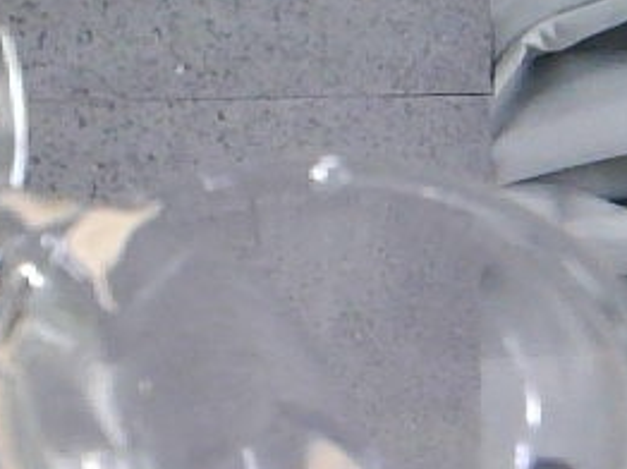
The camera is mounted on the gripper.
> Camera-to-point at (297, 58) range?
Approx. 41.4 cm.
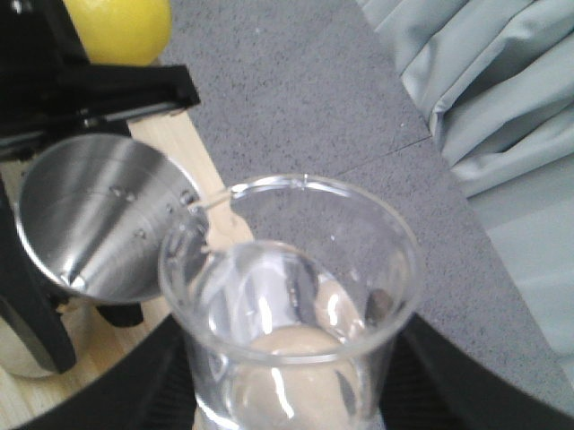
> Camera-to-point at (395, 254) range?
Approx. 9.7 cm.
